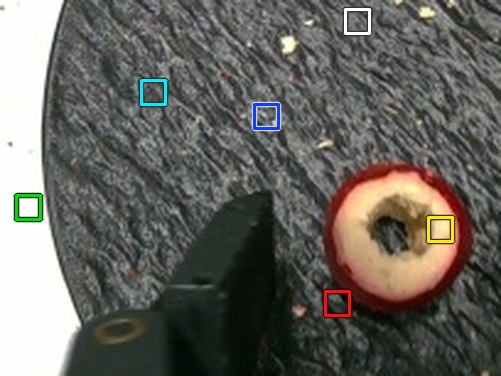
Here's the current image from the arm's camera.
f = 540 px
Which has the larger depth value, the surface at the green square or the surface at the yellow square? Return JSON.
{"value": "surface at the green square"}
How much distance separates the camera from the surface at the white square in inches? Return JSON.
{"value_in": 5.2}
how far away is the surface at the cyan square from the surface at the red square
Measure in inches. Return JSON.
{"value_in": 2.7}
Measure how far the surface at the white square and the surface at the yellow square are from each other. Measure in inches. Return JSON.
{"value_in": 2.4}
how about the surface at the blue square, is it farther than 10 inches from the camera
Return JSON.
{"value": false}
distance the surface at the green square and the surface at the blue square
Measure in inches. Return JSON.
{"value_in": 2.9}
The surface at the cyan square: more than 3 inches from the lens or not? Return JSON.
{"value": true}
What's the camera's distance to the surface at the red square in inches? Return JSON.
{"value_in": 4.7}
